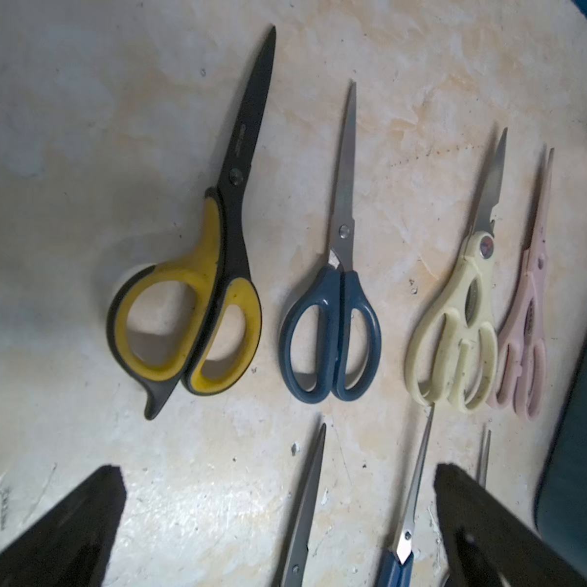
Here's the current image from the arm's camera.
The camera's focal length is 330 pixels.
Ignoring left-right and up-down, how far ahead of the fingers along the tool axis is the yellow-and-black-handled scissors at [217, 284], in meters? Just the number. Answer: 0.075
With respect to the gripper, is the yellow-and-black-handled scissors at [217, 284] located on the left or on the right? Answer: left
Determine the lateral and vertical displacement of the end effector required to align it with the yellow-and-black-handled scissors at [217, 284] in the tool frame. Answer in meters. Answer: 0.031 to the left and 0.024 up
